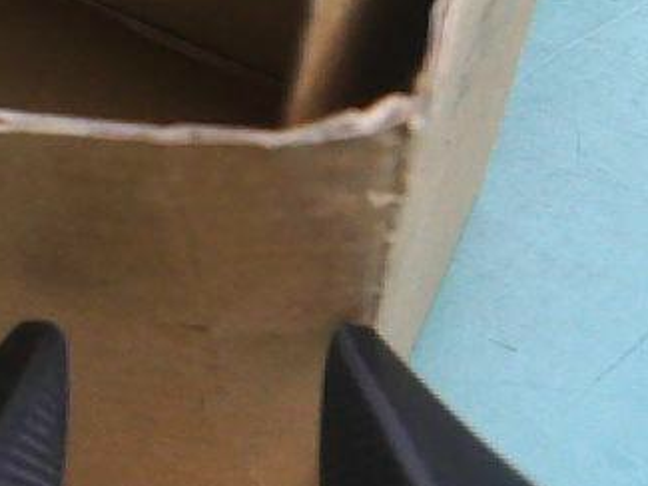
how far is the box at (200, 76) in front of gripper along the direction its pointing
Use centimetres. No need to be exact. 18
